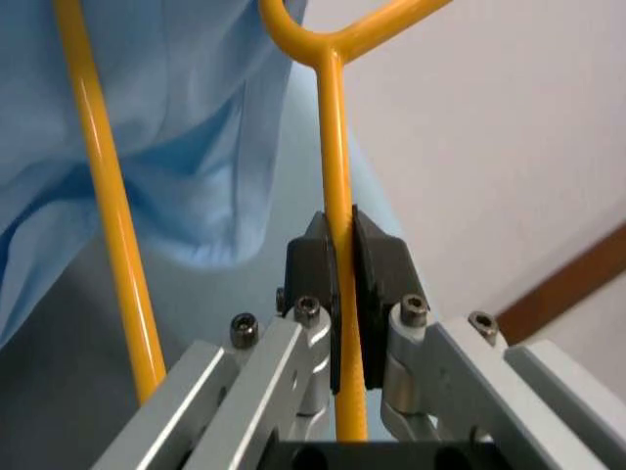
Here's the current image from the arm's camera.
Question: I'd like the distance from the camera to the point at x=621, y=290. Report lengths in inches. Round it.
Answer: The point at x=621, y=290 sits 23 in from the camera.

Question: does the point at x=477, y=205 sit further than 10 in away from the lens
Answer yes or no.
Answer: Yes.

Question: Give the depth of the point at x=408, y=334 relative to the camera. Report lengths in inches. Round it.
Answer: Relative to the camera, the point at x=408, y=334 sits at a depth of 3 in.

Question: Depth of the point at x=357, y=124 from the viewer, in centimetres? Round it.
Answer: Along the camera's viewing axis, the point at x=357, y=124 is 55 cm out.

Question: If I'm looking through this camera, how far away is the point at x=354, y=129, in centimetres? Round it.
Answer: Looking through the camera, the point at x=354, y=129 is about 55 cm away.

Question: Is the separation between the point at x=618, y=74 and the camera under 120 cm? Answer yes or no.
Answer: Yes.

